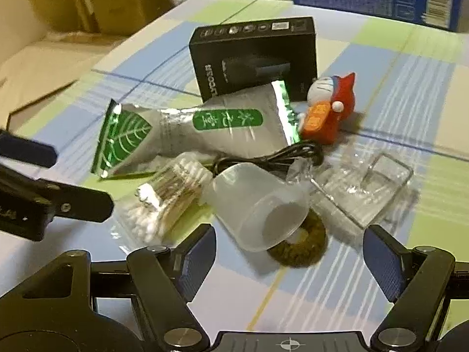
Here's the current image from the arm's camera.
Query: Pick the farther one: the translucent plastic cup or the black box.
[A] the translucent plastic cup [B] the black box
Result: [B]
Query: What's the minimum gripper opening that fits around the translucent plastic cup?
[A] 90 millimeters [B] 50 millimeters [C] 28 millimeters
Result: [B]
